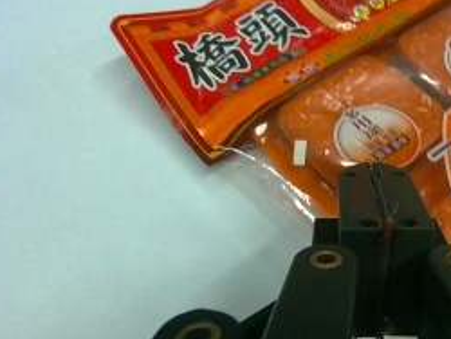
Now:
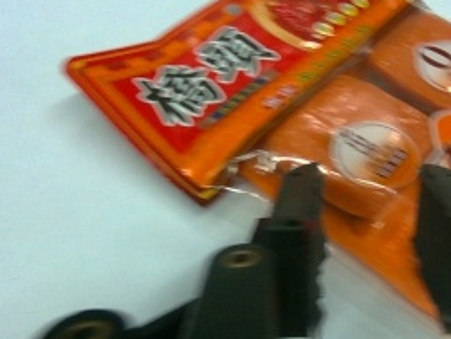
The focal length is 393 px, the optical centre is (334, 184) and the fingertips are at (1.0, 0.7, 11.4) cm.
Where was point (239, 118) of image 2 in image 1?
[258, 88]
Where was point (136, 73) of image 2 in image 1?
[175, 36]
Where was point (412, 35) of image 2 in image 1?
[448, 24]
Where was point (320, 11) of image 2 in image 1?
out of view
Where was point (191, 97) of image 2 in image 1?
[219, 63]
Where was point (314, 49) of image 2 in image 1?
[346, 30]
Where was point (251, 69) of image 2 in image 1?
[280, 43]
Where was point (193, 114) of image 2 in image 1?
[218, 80]
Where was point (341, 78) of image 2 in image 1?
[365, 59]
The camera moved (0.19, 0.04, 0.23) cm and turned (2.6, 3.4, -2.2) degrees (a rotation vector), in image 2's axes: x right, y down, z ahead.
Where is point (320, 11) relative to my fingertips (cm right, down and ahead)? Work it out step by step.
In image 1: out of view, so can't triangulate
Depth by eye ≈ 21.5 cm
Right of the camera = (x − centre x) × depth ÷ focal length = (320 − 334) × 21.5 ÷ 393 = -0.8 cm
Down from the camera = (y − centre y) × depth ÷ focal length = (11 − 184) × 21.5 ÷ 393 = -9.5 cm
Offset = (right, down, depth) − fingertips = (-0.8, -9.5, 21.5) − (1.0, 0.7, 11.4) = (-1.8, -10.2, 10.1) cm
Is that point where the fingertips would close? no
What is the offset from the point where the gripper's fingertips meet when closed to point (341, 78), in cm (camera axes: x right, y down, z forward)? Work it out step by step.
In image 1: (365, 59)
Lens distortion: small
Without the rotation = (365, 59) rotated by (-2.6, -3.4, 2.2) degrees = (346, 80)
Shift in x = 346 − 341 = 5 px, too small to triangulate
Depth by eye ≈ 18.7 cm
Right of the camera = (x − centre x) × depth ÷ focal length = (341 − 334) × 18.7 ÷ 393 = 0.3 cm
Down from the camera = (y − centre y) × depth ÷ focal length = (78 − 184) × 18.7 ÷ 393 = -5.0 cm
Offset = (right, down, depth) − fingertips = (0.3, -5.0, 18.7) − (1.0, 0.7, 11.4) = (-0.7, -5.7, 7.3) cm
Is that point where the fingertips would close? no
